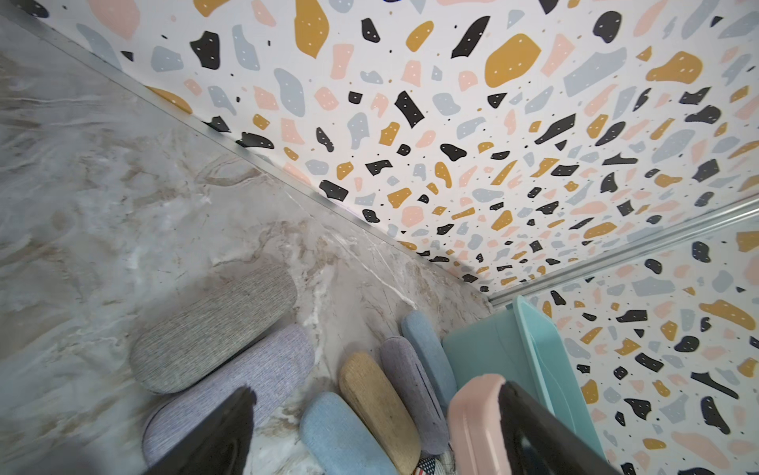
[request] Would a 3 inches advance of the TCP along its approach vector fall short of the pink case at (478, 444)?
[reply] no
[request] What's the range from the camera to the grey fabric case at (401, 365), in inches? Just the number.
[reply] 14.9
[request] Where do I need to move, side to side and up and down, to be pointing at the pink case at (478, 444), in inches?
[reply] 2.7 right, 4.0 down
[request] How far should you strafe to line up with the grey fabric case at (401, 365), in inches?
[reply] 1.5 right
